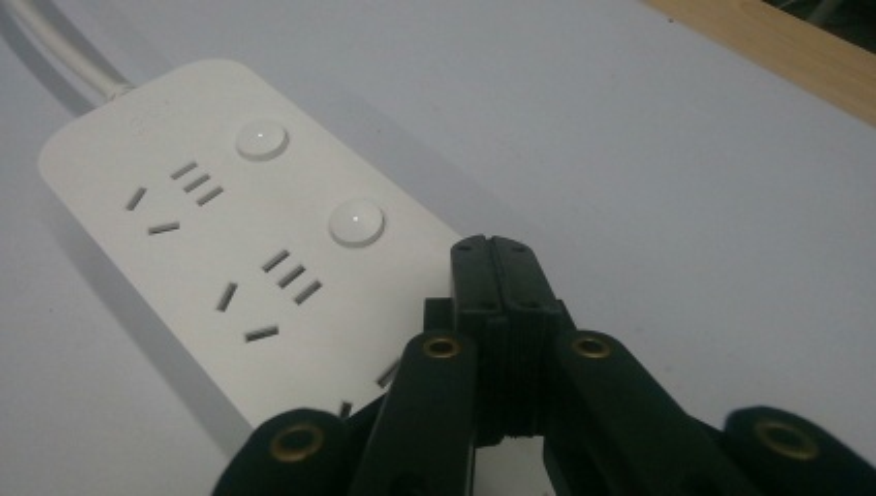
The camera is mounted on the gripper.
the strip at (207, 238) width (real) - 65 millimetres
